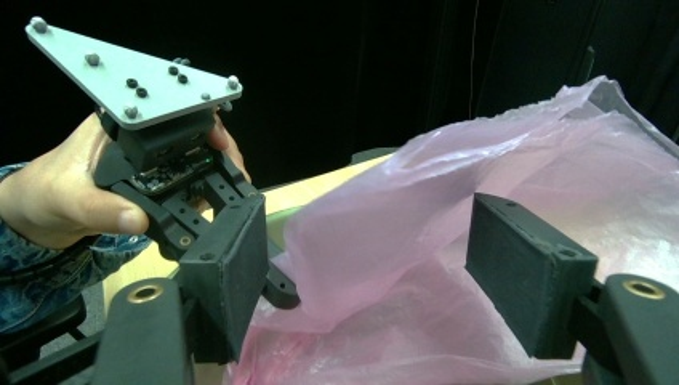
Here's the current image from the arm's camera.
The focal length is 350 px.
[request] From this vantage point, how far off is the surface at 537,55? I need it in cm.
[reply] ~137.8 centimeters
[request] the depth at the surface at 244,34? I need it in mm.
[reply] ~1212 millimeters
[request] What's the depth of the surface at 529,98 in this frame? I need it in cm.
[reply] ~146.9 centimeters
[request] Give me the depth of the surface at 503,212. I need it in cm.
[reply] ~9.2 centimeters
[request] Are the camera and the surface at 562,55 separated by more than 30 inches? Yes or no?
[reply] yes
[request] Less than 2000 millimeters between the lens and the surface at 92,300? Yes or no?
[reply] yes
